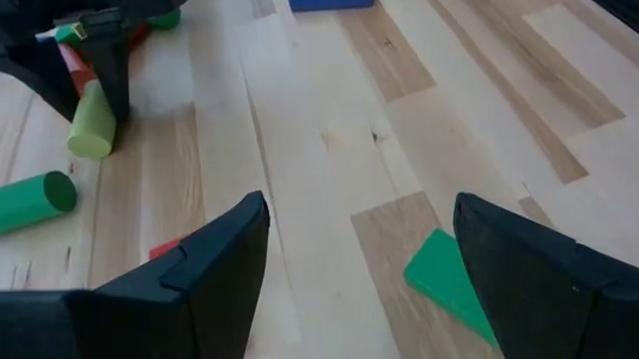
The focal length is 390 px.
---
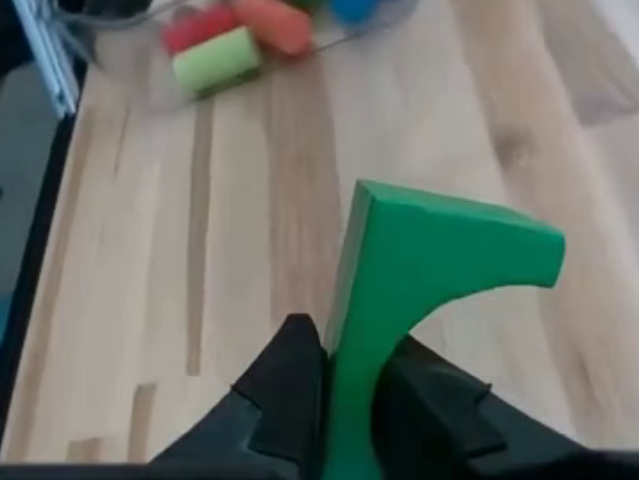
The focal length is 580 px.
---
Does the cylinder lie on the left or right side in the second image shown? left
